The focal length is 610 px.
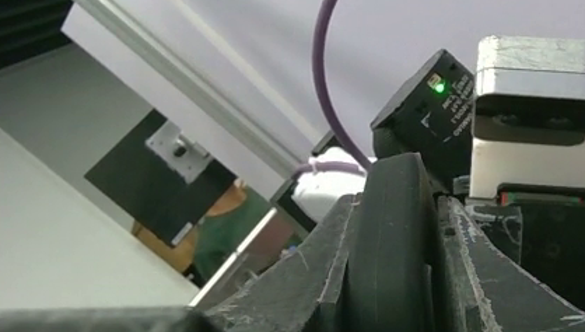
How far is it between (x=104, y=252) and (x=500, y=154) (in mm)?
3115

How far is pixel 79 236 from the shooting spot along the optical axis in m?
3.149

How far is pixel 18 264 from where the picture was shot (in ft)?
9.609

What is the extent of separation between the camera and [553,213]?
0.668 feet

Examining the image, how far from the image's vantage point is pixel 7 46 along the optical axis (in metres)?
3.737

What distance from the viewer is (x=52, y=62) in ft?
12.886

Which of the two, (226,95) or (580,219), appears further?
(226,95)

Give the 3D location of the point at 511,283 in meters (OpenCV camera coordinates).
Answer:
(0.034, 0.019, 0.092)

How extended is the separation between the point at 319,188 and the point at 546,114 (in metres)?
0.339

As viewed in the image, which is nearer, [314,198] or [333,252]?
[333,252]

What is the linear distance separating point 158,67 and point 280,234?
0.541 m

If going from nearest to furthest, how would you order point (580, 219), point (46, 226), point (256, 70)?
point (580, 219) → point (256, 70) → point (46, 226)

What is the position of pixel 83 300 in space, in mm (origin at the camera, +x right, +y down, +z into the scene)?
(-909, 594, 2947)

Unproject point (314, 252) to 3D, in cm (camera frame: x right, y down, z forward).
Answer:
(0.4, 1.5, 11.0)

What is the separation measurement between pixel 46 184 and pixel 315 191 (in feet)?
9.811

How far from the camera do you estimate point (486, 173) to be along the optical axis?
223 mm

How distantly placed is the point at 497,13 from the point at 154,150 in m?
0.815

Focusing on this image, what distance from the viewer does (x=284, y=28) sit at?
2.899 feet

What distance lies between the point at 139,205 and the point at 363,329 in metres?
1.234

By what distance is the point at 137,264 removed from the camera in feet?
10.461

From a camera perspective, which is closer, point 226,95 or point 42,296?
point 226,95

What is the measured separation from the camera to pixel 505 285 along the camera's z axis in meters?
0.091

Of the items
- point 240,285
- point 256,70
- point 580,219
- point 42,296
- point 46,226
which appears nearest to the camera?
point 580,219
